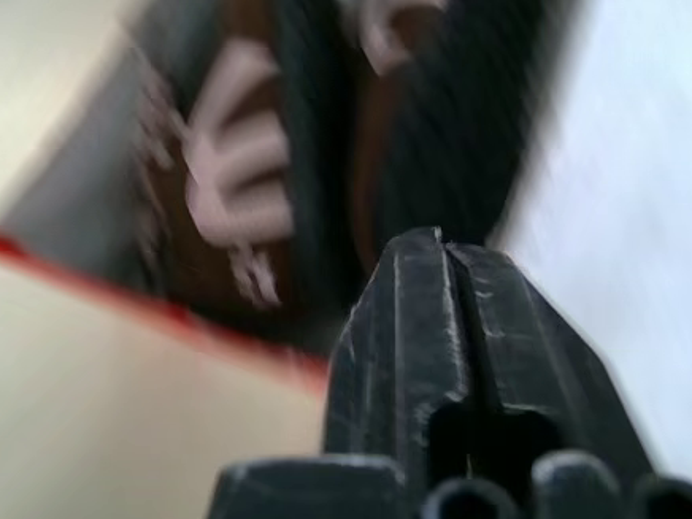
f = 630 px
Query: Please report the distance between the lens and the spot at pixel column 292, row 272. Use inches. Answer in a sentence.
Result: The spot at pixel column 292, row 272 has a depth from the camera of 7 in.
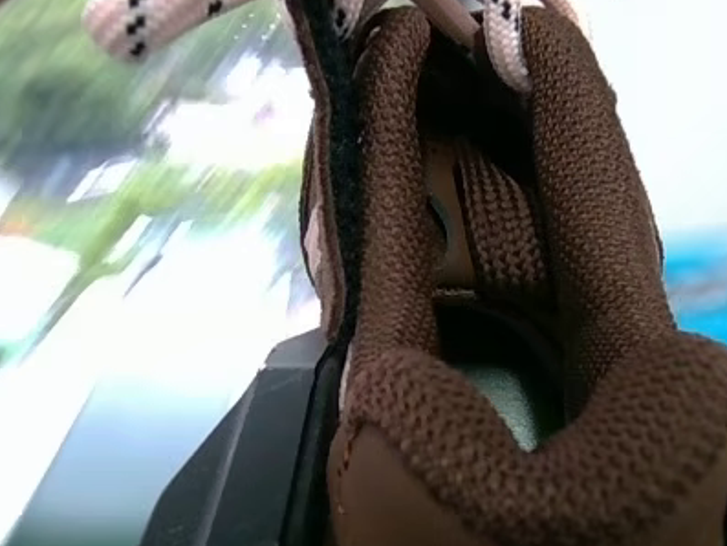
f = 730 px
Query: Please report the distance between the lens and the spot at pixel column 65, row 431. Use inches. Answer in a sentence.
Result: The spot at pixel column 65, row 431 has a depth from the camera of 14 in.
